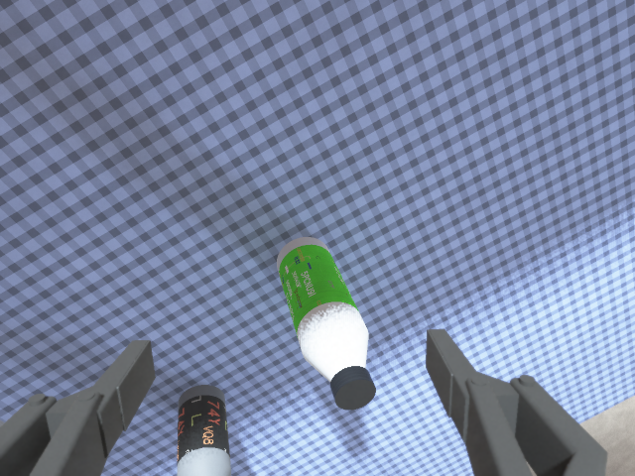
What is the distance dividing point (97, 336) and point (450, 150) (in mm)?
388

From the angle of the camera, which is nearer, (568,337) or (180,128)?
(180,128)

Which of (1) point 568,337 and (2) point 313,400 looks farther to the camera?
(1) point 568,337

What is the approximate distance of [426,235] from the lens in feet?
1.613

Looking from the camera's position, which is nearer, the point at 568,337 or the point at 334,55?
the point at 334,55

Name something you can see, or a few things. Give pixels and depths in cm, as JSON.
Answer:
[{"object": "bottle", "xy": [326, 320], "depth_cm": 35.4}]

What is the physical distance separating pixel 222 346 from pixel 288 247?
14.0 cm

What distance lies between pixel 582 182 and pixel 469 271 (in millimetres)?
152

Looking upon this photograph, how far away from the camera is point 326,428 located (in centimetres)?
61.4

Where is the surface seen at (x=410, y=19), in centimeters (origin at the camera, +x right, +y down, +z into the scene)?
(7.5, -17.6, 37.7)

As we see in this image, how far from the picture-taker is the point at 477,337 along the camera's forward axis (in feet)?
1.947

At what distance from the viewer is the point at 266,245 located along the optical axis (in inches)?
17.79

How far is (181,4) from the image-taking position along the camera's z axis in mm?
334

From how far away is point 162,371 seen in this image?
500mm

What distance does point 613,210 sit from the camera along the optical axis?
537 mm

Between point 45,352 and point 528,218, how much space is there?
516mm

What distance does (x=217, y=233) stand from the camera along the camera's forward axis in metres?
0.433

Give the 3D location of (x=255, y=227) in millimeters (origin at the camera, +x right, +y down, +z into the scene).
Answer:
(-58, -10, 439)
